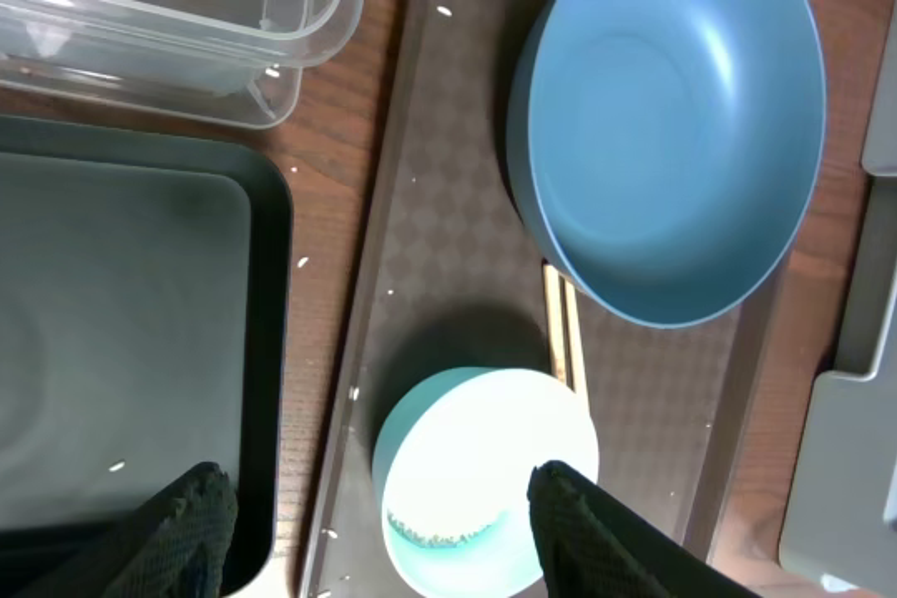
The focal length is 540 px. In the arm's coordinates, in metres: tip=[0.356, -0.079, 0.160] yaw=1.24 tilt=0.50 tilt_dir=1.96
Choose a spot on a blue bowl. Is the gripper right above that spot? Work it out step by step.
Blue bowl: at (668, 98)
Going straight down, the gripper lands at: (236, 326)
Offset right in the picture ≈ 0.251 m
Offset up in the picture ≈ 0.125 m
Picture right, in the arm's axes = (cos(yaw), sin(yaw)) = (cos(1.24), sin(1.24)) = (0.325, 0.946)
Picture up, in the arm's axes = (-sin(yaw), cos(yaw)) = (-0.946, 0.325)
Move = offset right × picture right + offset up × picture up = 0.251 × (0.325, 0.946) + 0.125 × (-0.946, 0.325) = (-0.037, 0.278) m
New position = tip + move = (0.356, -0.079) + (-0.037, 0.278) = (0.319, 0.199) m
Length of the move = √((-0.037)² + 0.278²) = 0.280 m
Lined up (within 0.02 m)? 0.280 ≥ 0.02, so no
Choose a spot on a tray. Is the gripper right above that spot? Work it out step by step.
Tray: at (63, 249)
Going straight down, the gripper lands at: (236, 326)
Offset right in the picture ≈ -0.068 m
Offset up in the picture ≈ 0.036 m
Picture right, in the arm's axes = (cos(yaw), sin(yaw)) = (cos(1.24), sin(1.24)) = (0.325, 0.946)
Picture up, in the arm's axes = (-sin(yaw), cos(yaw)) = (-0.946, 0.325)
Move = offset right × picture right + offset up × picture up = -0.068 × (0.325, 0.946) + 0.036 × (-0.946, 0.325) = (-0.056, -0.053) m
New position = tip + move = (0.356, -0.079) + (-0.056, -0.053) = (0.300, -0.132) m
Length of the move = √((-0.056)² + (-0.053)²) = 0.077 m
Lined up (within 0.02 m)? 0.077 ≥ 0.02, so no
